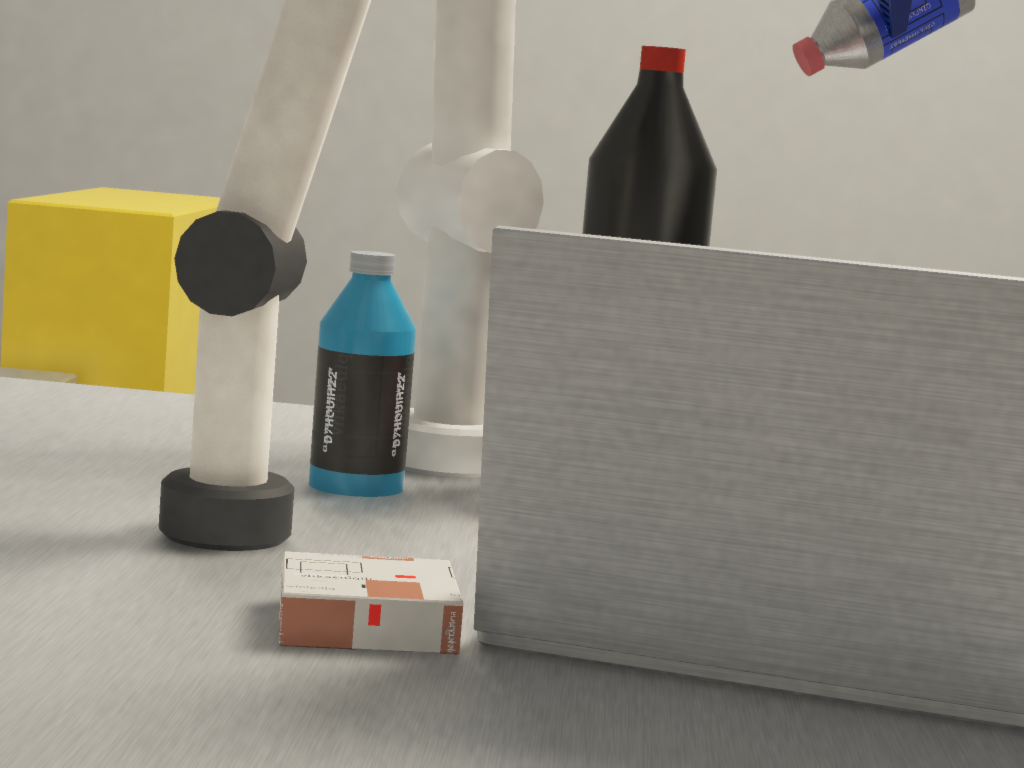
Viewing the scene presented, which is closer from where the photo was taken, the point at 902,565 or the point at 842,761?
the point at 842,761

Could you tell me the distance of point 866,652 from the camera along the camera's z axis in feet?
2.87

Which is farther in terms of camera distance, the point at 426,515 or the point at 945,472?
the point at 426,515

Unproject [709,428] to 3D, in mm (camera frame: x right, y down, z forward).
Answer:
(91, 21, 866)

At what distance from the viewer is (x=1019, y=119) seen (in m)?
4.44

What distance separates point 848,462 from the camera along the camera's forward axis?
85.3cm

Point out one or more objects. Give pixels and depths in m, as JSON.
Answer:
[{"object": "laptop", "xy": [756, 471], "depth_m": 0.865}]

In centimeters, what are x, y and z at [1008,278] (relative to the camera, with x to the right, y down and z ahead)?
(21.6, -4.6, 81.6)

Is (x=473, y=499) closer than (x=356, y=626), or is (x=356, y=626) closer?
(x=356, y=626)

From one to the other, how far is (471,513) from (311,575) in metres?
0.30

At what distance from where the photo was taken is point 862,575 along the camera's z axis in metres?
0.86

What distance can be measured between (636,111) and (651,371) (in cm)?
43.1

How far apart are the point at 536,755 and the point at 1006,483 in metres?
0.24

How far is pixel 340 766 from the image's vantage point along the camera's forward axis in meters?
0.74

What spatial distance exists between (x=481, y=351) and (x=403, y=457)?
0.12 metres

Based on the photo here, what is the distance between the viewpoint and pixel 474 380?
1.35 meters

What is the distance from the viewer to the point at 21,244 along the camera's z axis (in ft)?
8.79

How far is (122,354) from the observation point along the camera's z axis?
8.836ft
